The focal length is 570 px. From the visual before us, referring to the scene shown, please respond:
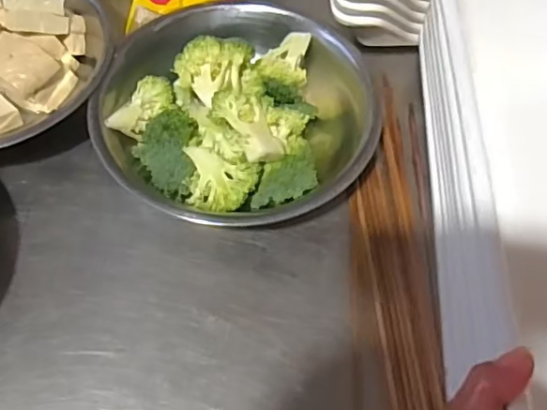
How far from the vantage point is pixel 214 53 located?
0.37 m

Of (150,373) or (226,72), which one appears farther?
(226,72)

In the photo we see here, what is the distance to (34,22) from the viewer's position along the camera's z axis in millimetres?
393

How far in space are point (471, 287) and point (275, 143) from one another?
0.433ft

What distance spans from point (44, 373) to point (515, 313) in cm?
24.7

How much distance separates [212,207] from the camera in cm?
35.5

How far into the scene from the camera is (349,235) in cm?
38.2

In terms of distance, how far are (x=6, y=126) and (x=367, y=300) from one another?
27.4 centimetres

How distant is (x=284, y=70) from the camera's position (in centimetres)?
38.9

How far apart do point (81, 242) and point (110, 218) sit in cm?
2.5

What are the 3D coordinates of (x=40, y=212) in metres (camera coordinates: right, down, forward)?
(-0.157, 0.005, 0.367)

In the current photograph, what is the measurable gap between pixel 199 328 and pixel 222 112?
13.3 cm

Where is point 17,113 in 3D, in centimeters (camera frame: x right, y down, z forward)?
(-18.8, -6.7, 39.3)

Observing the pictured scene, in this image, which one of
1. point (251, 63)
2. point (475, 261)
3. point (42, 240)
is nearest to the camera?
point (475, 261)

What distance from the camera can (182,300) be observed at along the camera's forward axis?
0.34m

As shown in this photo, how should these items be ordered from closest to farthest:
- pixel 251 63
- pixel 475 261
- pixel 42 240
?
1. pixel 475 261
2. pixel 42 240
3. pixel 251 63

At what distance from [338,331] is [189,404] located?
0.10 meters

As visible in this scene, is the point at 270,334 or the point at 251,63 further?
the point at 251,63

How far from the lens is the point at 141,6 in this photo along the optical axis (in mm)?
415

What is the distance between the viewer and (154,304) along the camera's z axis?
1.117ft

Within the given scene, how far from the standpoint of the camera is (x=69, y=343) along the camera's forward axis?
12.84 inches

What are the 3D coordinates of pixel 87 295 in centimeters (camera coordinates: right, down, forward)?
(-11.5, 5.5, 34.2)
